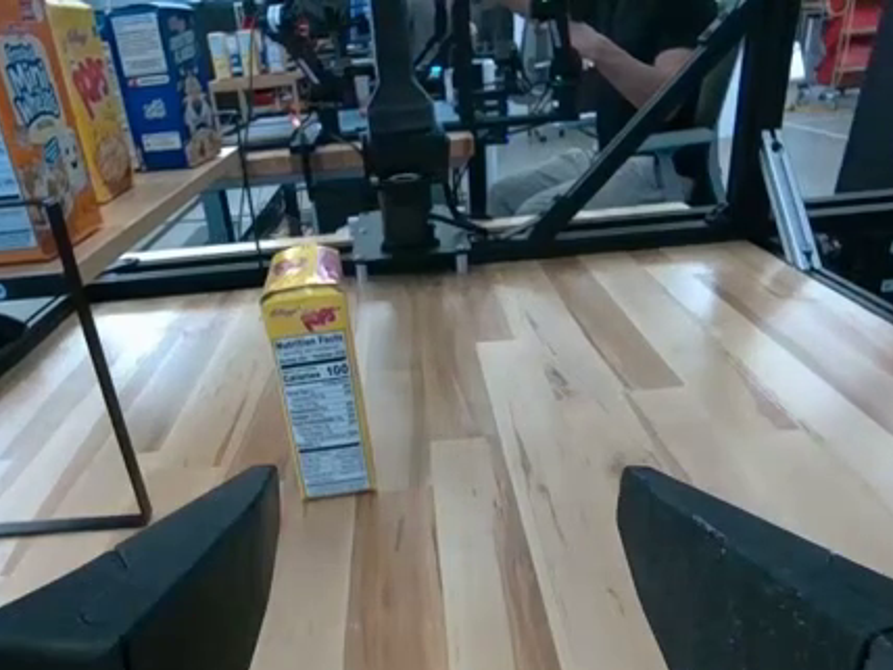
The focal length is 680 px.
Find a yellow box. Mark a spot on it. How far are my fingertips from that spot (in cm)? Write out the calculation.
Where the fingertips would meet: pixel (459, 500), depth ≈ 11.0 cm
Yellow box: pixel (305, 309), depth ≈ 33.2 cm
Ahead = object depth − fingertip depth = 33.2 − 11.0 = 22.2 cm
Right of the fingertips ≈ -5.5 cm
Down from the fingertips ≈ -5.5 cm
Total distance = √(ahead² + right² + down²) = √(22.2² + (-5.5)² + (-5.5)²) = 23.5 cm
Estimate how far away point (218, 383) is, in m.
0.536
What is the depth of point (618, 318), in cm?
57.7
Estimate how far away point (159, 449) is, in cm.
45.3
